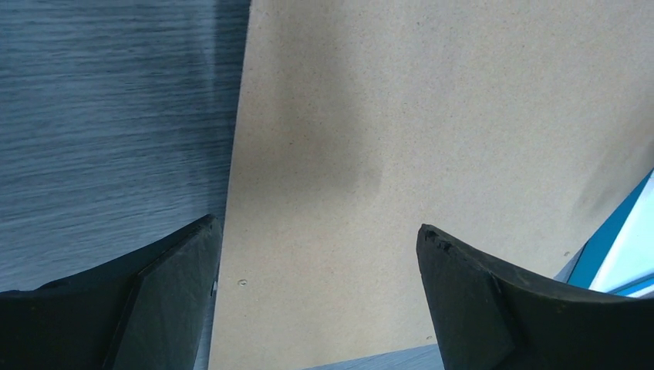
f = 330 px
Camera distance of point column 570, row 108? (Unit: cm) 18.3 centimetres
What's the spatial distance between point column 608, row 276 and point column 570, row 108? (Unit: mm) 310 millimetres
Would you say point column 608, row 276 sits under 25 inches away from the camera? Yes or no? yes
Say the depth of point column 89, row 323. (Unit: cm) 6.4 centimetres
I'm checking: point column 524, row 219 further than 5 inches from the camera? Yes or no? yes
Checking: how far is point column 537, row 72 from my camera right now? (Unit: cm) 16.2 centimetres
